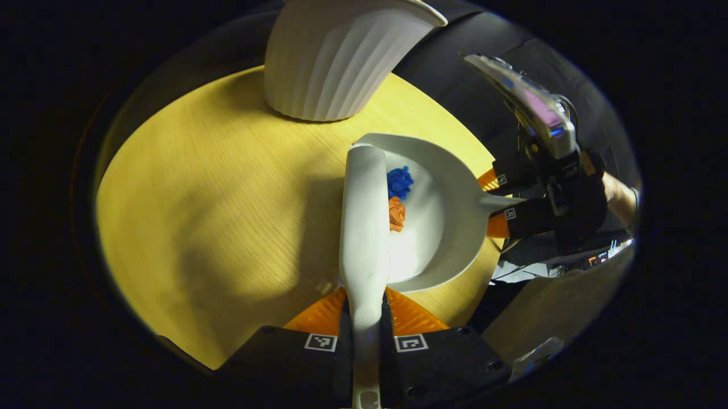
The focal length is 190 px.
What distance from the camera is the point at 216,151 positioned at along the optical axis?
0.152 metres

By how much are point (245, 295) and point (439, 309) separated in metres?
0.234

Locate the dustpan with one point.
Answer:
[449, 227]

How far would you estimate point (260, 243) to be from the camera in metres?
0.150

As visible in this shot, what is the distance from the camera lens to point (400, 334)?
7.3 centimetres

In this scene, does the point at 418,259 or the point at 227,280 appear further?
the point at 418,259

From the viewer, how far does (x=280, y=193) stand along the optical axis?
17.2 centimetres

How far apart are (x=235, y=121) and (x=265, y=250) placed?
19.3cm

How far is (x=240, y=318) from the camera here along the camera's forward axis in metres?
0.115

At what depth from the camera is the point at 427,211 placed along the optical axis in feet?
0.683

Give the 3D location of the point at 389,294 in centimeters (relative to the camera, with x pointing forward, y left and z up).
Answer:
(11.9, -2.0, -7.2)

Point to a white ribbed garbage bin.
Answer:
[335, 57]

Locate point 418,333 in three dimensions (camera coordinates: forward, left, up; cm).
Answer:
(7.1, -2.9, -7.6)

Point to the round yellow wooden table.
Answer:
(216, 188)

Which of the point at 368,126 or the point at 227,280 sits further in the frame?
the point at 368,126

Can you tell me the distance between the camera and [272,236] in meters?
0.157

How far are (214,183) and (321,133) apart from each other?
0.486 ft

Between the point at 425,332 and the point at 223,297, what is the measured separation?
0.177 m

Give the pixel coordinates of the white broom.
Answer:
(364, 227)

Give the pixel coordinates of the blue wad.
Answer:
(400, 182)

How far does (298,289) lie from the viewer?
149 millimetres
